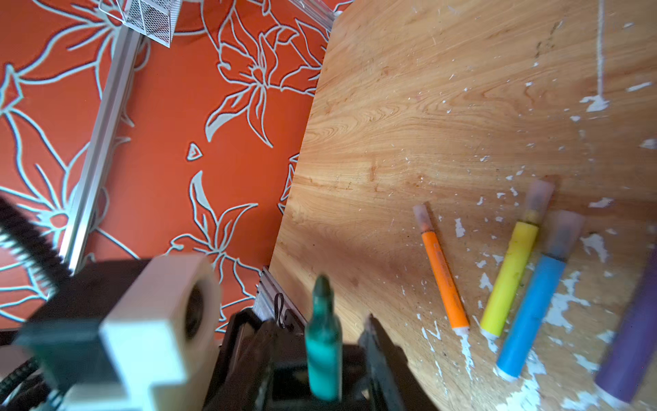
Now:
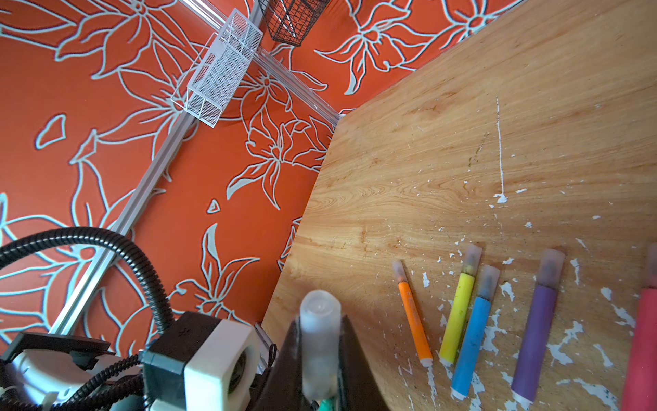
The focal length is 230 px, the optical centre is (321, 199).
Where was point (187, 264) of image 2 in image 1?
[178, 219]
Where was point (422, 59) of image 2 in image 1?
out of view
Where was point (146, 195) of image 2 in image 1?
[106, 146]
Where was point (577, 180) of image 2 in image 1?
out of view
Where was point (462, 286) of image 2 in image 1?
[519, 241]
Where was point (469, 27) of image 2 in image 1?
out of view
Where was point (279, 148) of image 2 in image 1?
[261, 68]
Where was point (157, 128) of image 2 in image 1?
[96, 56]
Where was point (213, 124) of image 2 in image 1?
[167, 43]
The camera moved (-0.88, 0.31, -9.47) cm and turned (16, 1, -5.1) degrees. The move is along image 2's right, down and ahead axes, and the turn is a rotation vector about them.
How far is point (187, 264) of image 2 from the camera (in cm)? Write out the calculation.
Match in image 1: (178, 219)
Lens distortion: small
Without the rotation = (178, 219) rotated by (-16, -1, 5.1) degrees = (159, 273)
Disparity in x = 159 - 187 = -28 px
Pixels from centre = 159 - 321 = -162 px
Depth = (focal length × move right - pixels from centre × move ahead) / disparity = (230 × (-0.88) - (-162) × (-9.47)) / (-28) = (-202.4 - 1534.14) / (-28) = -1736.54 / (-28) = 62.0 cm
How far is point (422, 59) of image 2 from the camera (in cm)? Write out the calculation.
Match in image 1: out of view, so can't triangulate
Depth by eye ≈ 59.1 cm
